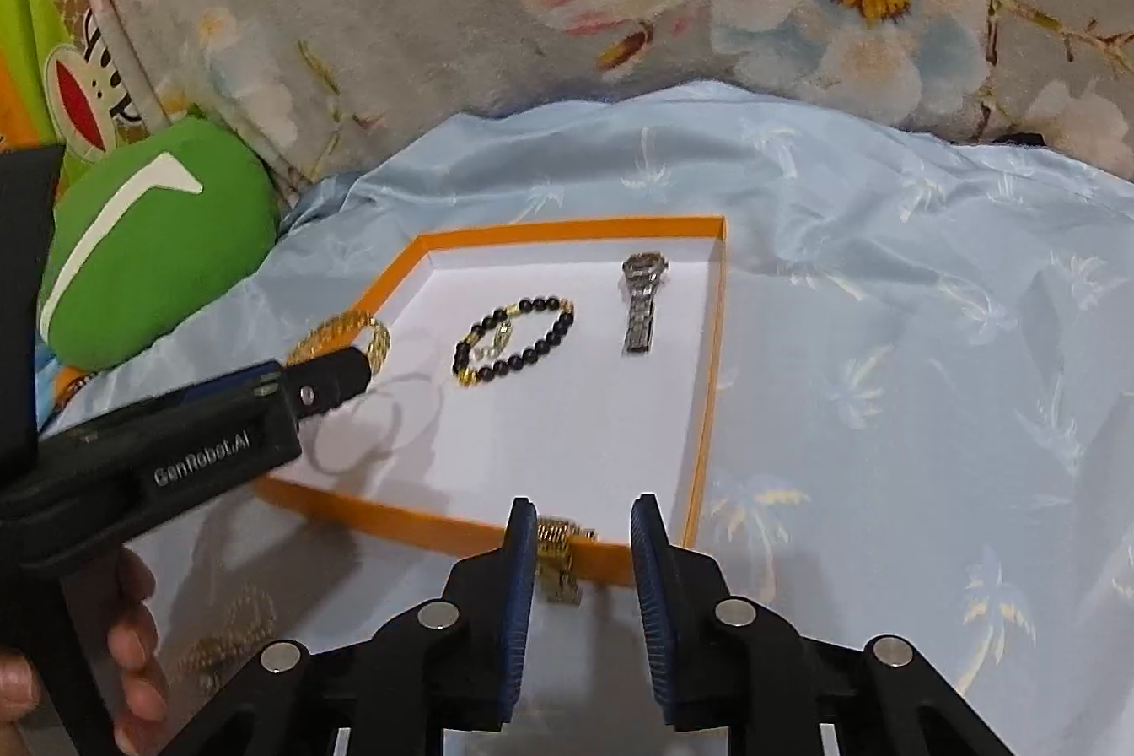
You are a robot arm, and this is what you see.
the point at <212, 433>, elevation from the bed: 0.109 m.
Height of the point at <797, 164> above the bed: 0.046 m.
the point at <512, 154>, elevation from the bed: 0.050 m.
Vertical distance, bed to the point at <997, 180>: 0.041 m.
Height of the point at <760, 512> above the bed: 0.000 m.
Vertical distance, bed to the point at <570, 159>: 0.045 m.
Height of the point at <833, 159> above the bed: 0.048 m.
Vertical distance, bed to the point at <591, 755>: 0.000 m.
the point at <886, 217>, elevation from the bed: 0.029 m.
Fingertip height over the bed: 0.053 m.
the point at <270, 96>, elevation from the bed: 0.157 m.
